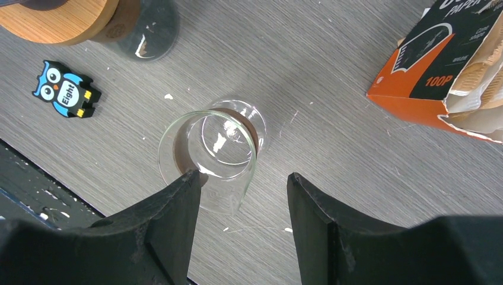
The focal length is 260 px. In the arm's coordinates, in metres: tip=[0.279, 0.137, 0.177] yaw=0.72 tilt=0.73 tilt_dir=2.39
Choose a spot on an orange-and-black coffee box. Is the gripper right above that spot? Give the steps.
Orange-and-black coffee box: pixel (439, 47)
Where the gripper would land: (257, 140)
Gap right in the image ≈ 0.147 m
Gap up in the image ≈ 0.086 m
Image right, in the arm's axes = (cos(yaw), sin(yaw)) = (cos(0.72), sin(0.72)) = (0.752, 0.659)
Image up, in the arm's axes = (-sin(yaw), cos(yaw)) = (-0.659, 0.752)
Move = gap right × image right + gap up × image up = 0.147 × (0.752, 0.659) + 0.086 × (-0.659, 0.752) = (0.054, 0.162) m
Goal = tip + move = (0.279, 0.137) + (0.054, 0.162) = (0.333, 0.299) m
Distance to move = √(0.054² + 0.162²) = 0.171 m
Lined up (within 0.02 m)? 0.171 ≥ 0.02, so no
